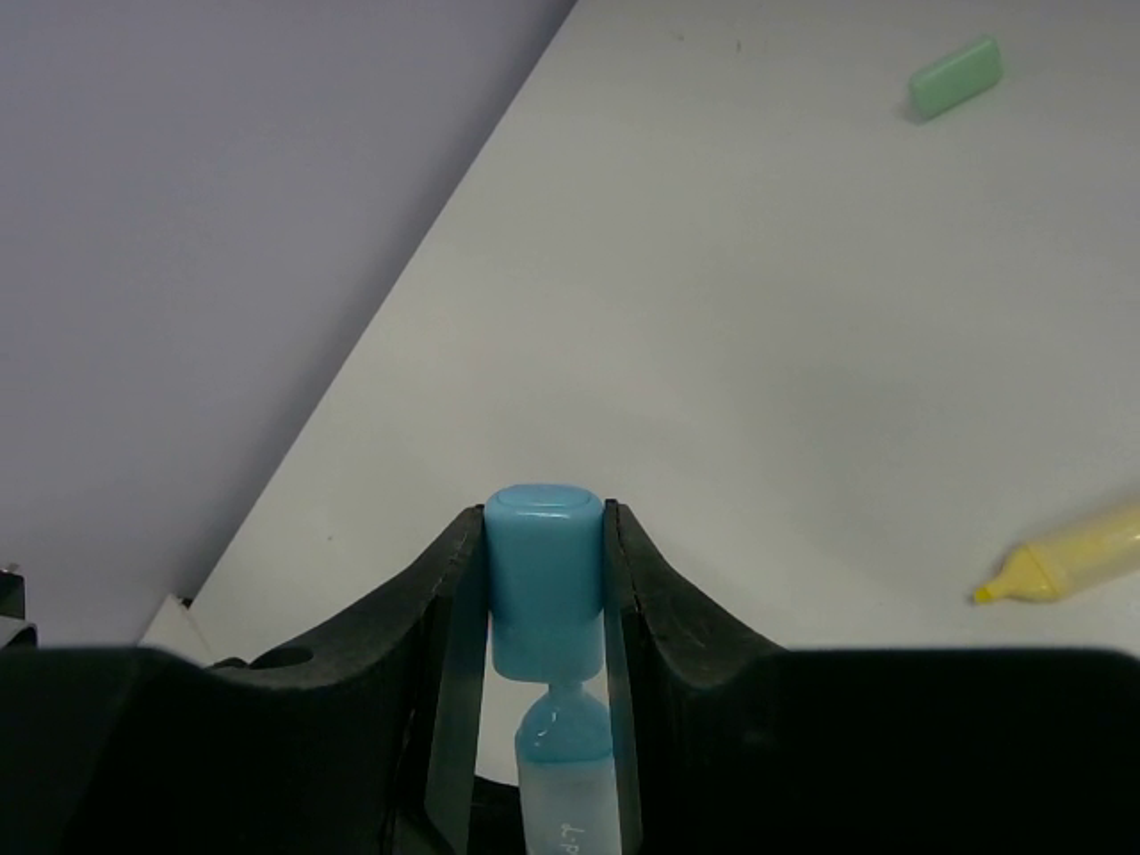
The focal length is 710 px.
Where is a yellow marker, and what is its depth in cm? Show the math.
Position in the image: (1094, 551)
Edge pixels: (1050, 534), (1071, 591)
Apparent size = √((1071 − 1050)² + (591 − 534)²) = 61 px
Physical size ≈ 2.1 cm
Depth = focal length × physical size / apparent size = 710 × 2.1 / 61 = 24.4 cm
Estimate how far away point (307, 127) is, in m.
0.489
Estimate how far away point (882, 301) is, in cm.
34.4
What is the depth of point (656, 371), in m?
0.400
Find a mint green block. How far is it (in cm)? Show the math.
Position in the image: (964, 72)
Edge pixels: (946, 57), (967, 99)
Apparent size = √((967 − 946)² + (99 − 57)²) = 47 px
Physical size ≈ 2.3 cm
Depth = focal length × physical size / apparent size = 710 × 2.3 / 47 = 34.7 cm
